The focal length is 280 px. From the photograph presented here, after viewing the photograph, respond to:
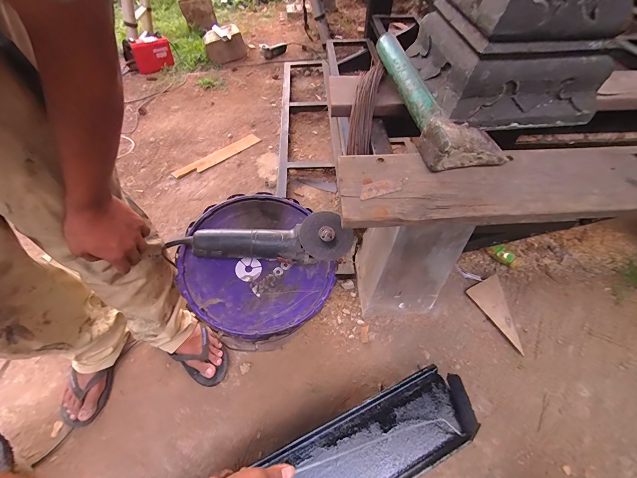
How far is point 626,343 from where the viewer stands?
0.91 metres

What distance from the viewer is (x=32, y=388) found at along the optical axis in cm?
73.7

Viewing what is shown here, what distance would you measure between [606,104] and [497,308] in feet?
2.19

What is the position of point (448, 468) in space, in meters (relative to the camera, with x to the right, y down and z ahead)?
(0.313, 0.553, 0.675)

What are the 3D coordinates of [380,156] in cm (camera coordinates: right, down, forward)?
(7.5, -9.9, 33.8)

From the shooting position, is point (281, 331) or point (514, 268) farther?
point (514, 268)

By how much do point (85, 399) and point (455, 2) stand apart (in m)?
1.08

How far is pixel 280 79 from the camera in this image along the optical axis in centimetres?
185.2

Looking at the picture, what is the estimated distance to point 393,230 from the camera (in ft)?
1.98

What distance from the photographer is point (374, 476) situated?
54.9 cm

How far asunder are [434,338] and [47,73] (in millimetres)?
971

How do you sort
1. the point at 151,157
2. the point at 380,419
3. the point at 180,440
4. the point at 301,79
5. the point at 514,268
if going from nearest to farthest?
the point at 380,419 < the point at 180,440 < the point at 514,268 < the point at 151,157 < the point at 301,79

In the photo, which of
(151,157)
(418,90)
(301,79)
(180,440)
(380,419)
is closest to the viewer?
(418,90)

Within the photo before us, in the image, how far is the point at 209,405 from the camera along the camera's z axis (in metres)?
0.73

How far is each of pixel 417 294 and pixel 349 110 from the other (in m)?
0.59

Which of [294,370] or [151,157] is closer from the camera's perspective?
[294,370]

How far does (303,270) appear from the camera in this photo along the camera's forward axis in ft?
1.85

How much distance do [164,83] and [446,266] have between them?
2010 millimetres

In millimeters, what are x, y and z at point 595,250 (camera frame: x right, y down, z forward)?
(1120, 47, 1135)

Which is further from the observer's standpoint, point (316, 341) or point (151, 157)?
point (151, 157)

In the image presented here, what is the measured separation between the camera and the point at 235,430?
70.2 centimetres

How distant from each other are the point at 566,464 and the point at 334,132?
1.38 m

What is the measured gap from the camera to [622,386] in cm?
82.7
